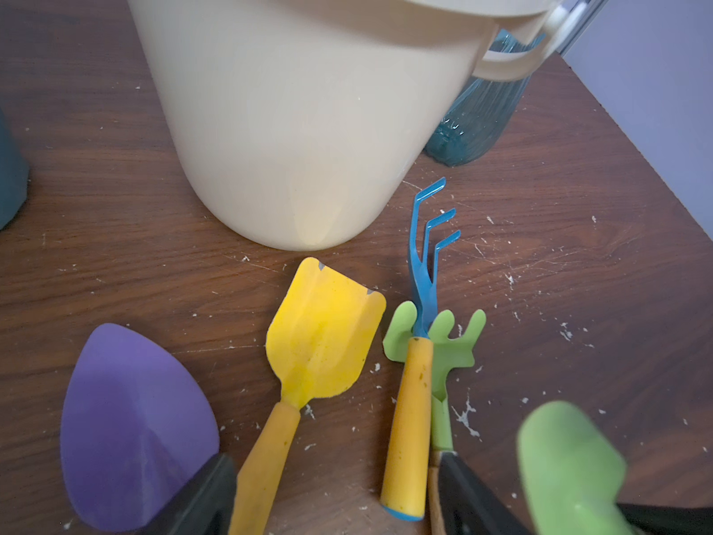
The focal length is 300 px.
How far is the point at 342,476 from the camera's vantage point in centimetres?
17.9

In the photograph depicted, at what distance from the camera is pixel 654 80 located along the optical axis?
0.57 m

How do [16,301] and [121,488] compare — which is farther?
[16,301]

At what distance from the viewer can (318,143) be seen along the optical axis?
14.2 centimetres

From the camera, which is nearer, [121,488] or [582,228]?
[121,488]

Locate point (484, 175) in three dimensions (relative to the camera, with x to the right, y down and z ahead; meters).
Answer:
(0.148, -0.099, 0.373)

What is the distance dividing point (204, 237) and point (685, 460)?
1.466ft

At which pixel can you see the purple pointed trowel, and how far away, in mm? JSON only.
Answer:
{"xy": [137, 426], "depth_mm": 154}

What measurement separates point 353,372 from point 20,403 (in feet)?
0.62

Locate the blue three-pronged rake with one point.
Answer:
(422, 259)

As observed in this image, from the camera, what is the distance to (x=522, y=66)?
15.1 cm

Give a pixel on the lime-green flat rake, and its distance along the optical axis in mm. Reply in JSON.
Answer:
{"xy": [451, 355], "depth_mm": 232}

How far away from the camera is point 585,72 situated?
2.123 ft

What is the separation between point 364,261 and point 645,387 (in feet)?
0.96

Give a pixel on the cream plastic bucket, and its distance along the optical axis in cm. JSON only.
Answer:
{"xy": [297, 117], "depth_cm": 13.1}

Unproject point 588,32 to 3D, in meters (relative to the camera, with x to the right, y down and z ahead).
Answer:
(0.439, -0.419, 0.642)

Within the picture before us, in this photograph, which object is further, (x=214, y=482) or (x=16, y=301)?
(x=16, y=301)

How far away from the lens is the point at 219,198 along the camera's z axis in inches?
7.45

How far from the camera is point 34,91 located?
0.23 metres

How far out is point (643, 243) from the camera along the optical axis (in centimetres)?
41.6

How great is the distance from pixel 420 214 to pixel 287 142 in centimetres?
19.1

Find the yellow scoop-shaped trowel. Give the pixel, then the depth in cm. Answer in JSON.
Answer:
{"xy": [322, 333], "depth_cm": 20.7}
